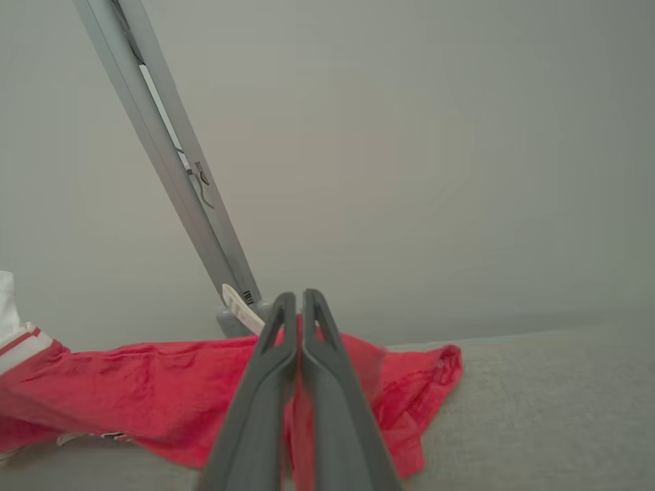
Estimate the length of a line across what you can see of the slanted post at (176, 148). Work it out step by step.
Physical span ≈ 7.4 cm
Endpoints: (150, 160), (198, 139)
Span in pixels = sqrt((198 - 150)^2 + (160 - 139)^2) = 52 px
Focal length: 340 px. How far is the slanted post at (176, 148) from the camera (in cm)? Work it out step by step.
Distance from the camera = focal length * physical span / span in pixels = 340 * 7.4 / 52 = 48.4 cm
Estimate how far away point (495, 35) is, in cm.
32.6
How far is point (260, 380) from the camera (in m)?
0.07
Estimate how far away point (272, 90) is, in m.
0.40
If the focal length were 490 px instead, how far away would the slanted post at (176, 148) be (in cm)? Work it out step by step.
Distance from the camera = focal length * physical span / span in pixels = 490 * 7.4 / 52 = 69.7 cm
